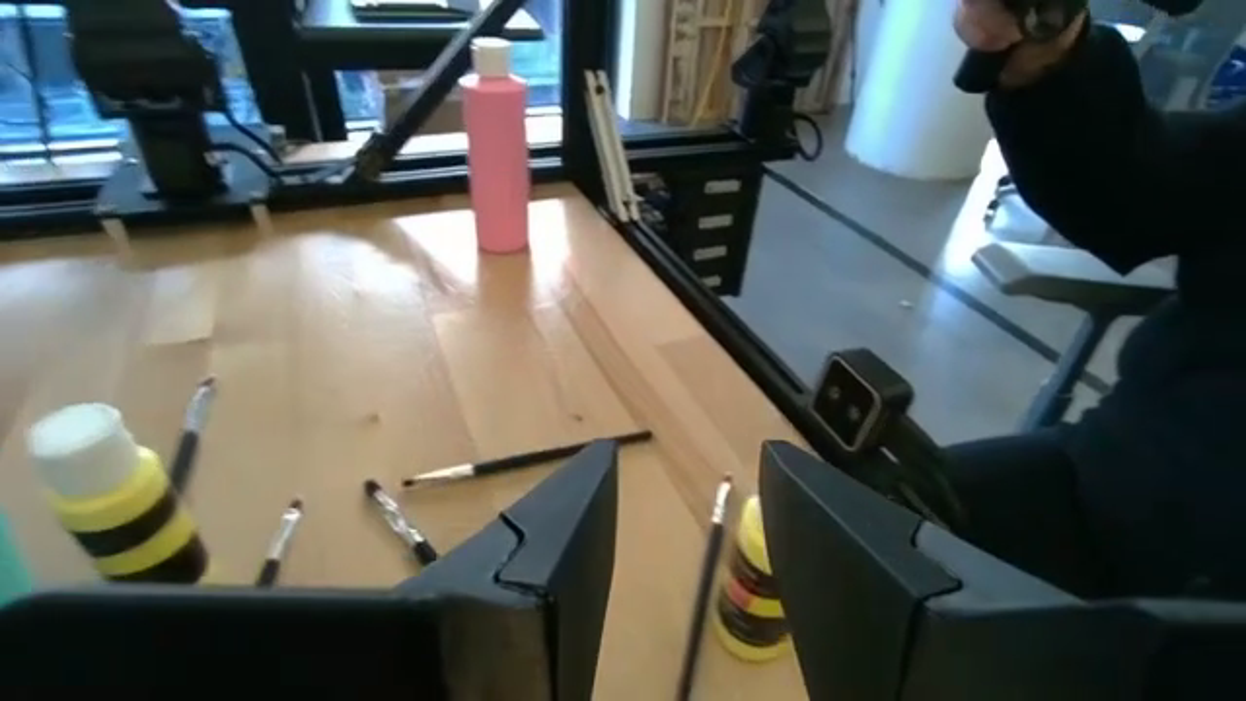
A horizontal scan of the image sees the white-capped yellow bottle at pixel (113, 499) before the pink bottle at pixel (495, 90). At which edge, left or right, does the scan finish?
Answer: right
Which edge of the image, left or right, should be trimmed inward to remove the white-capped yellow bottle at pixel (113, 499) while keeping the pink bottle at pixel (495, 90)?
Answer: left
